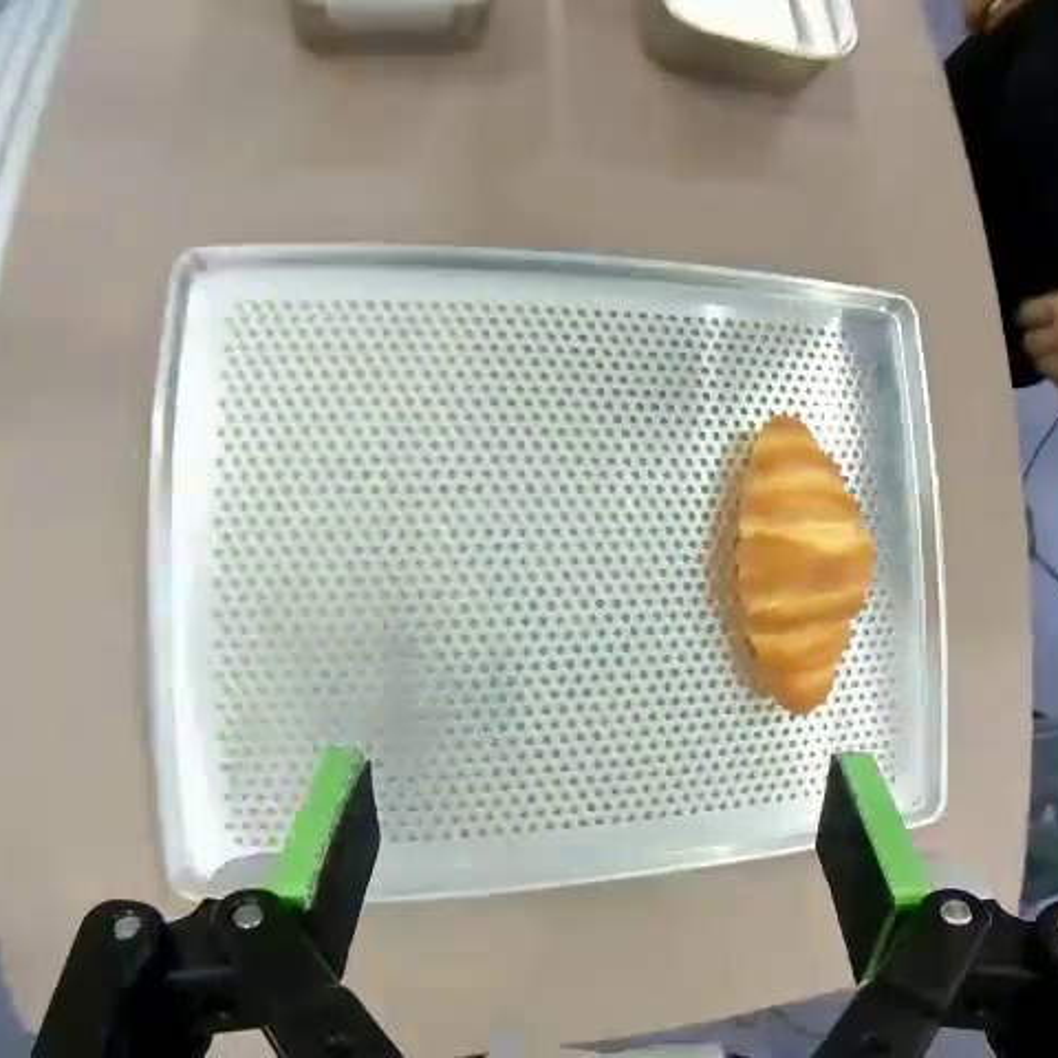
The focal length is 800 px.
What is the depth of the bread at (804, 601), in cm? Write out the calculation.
Real span ≈ 14.1 cm
Endpoints: (804, 424), (804, 713)
Span in the image = 713 - 424 = 289 px
Depth = focal length × real span / span in the image = 800 × 14.1 / 289 = 39.0 cm
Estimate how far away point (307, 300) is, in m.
0.357
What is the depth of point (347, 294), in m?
0.362
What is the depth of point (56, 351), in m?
0.323
